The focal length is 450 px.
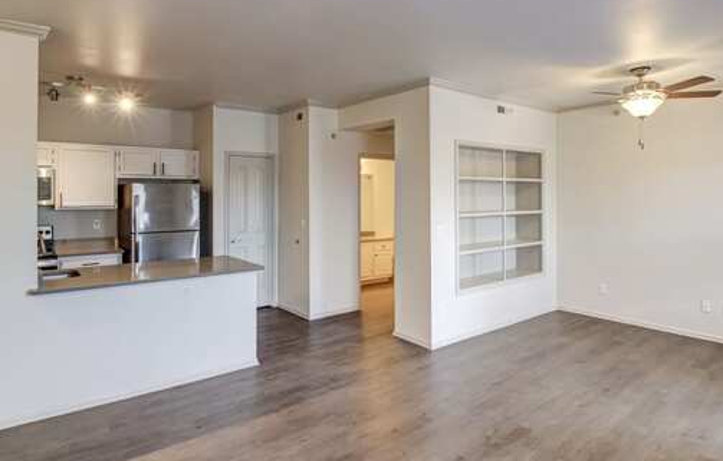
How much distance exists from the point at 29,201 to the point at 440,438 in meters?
3.07

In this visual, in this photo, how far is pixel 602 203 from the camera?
5.62m

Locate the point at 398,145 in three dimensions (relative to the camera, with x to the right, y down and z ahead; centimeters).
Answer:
(39, -89, 471)

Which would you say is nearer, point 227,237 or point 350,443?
point 350,443

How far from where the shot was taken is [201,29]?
300cm

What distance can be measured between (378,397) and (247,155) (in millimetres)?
3529

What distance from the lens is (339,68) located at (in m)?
3.91

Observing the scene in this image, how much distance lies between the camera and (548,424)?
3.12m

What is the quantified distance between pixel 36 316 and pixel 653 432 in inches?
162

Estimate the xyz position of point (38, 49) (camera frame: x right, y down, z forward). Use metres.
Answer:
(-2.21, -1.24, 3.00)

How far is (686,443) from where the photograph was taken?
2913 millimetres

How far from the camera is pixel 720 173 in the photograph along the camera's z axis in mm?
4703

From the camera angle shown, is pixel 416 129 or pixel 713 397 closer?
pixel 713 397

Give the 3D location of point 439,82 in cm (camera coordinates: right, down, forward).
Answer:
(75, -145, 436)

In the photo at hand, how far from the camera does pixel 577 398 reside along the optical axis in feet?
11.5

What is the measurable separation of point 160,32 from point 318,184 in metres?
2.73

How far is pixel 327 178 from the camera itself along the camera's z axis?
5581 millimetres

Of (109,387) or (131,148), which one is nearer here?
(109,387)

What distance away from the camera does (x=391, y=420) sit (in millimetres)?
3145

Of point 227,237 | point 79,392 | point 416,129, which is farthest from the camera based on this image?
point 227,237

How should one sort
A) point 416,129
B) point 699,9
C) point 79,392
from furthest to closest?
point 416,129 > point 79,392 > point 699,9

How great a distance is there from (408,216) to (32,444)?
344 cm

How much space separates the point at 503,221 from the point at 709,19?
3.02m
